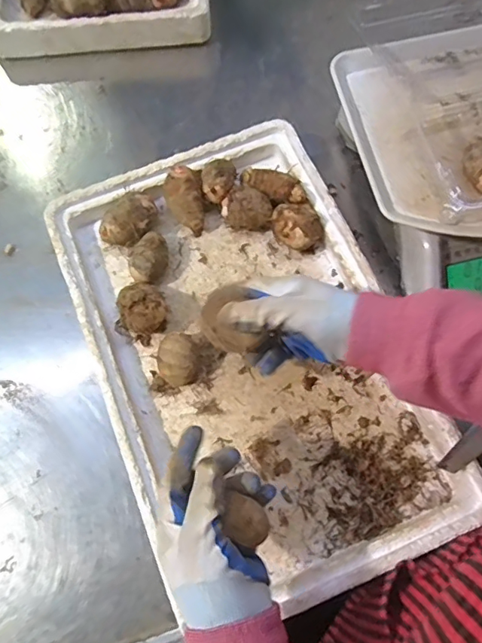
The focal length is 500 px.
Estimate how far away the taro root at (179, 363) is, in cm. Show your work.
Endpoints: (178, 332), (178, 388)
Physical span: about 5.6 cm
Apparent span = 388 - 332 = 56 px
Distance = focal length * physical span / apparent span = 500 * 5.6 / 56 = 50.0 cm
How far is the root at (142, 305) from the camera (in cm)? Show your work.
Endpoints: (140, 282), (140, 335)
Physical span: about 5.4 cm
Apparent span = 335 - 282 = 53 px
Distance = focal length * physical span / apparent span = 500 * 5.4 / 53 = 50.9 cm
